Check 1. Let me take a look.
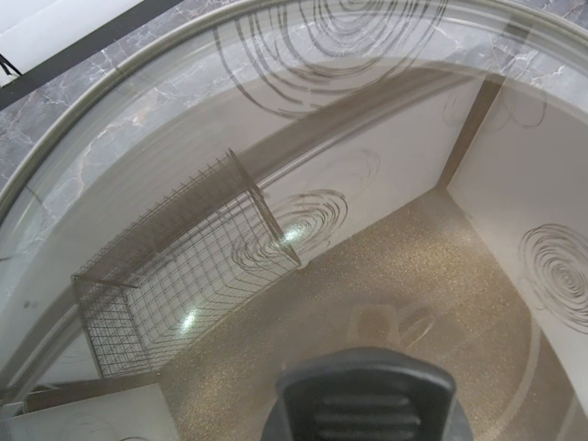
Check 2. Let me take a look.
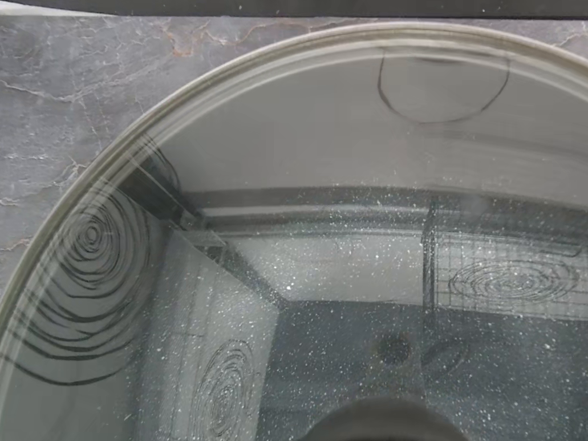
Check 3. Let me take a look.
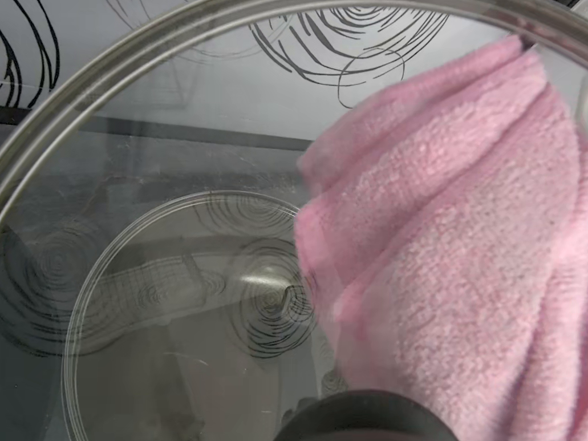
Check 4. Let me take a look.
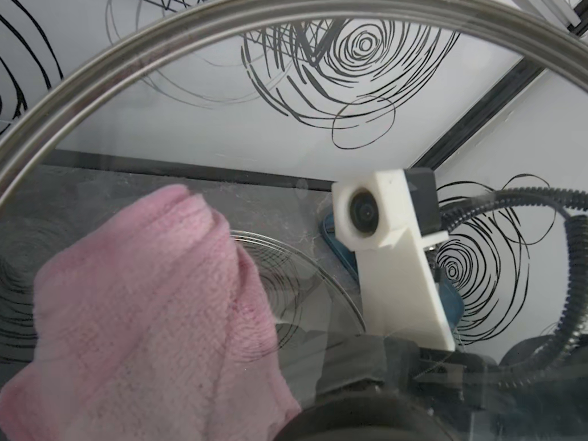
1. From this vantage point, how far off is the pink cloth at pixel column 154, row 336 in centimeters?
The pink cloth at pixel column 154, row 336 sits about 12.6 centimetres away.
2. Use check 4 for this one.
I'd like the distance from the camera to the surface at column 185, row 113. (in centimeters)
55.0 centimetres, roughly.
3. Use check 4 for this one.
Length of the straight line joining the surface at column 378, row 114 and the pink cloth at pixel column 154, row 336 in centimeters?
Best guess: 59.8 centimetres.
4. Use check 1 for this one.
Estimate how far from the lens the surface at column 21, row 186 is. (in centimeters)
That's 14.6 centimetres.
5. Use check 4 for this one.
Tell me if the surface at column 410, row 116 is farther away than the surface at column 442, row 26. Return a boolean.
true
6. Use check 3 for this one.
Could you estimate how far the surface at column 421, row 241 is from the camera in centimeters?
It's about 11.0 centimetres away.
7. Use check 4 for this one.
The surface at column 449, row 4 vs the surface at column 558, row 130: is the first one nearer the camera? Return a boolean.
true
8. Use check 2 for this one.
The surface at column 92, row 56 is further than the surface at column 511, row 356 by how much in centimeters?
12.1 centimetres.
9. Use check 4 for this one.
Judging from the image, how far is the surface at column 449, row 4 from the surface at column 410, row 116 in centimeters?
Best guess: 58.5 centimetres.
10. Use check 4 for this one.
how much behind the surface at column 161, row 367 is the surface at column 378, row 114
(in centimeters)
Close to 53.3 centimetres.
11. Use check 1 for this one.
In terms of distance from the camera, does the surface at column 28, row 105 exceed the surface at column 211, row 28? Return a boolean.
true
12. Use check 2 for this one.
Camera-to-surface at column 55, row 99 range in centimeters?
Maybe 30.5 centimetres.
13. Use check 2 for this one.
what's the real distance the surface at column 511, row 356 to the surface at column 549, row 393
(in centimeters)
Best guess: 2.6 centimetres.
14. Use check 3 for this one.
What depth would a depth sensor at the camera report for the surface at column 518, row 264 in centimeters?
The camera is 10.1 centimetres from the surface at column 518, row 264.
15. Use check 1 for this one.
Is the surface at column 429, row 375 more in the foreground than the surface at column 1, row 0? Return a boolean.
true
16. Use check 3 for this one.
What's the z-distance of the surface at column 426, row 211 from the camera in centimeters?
I'd estimate 11.4 centimetres.
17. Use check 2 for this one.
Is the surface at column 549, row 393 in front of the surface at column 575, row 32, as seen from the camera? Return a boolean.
true
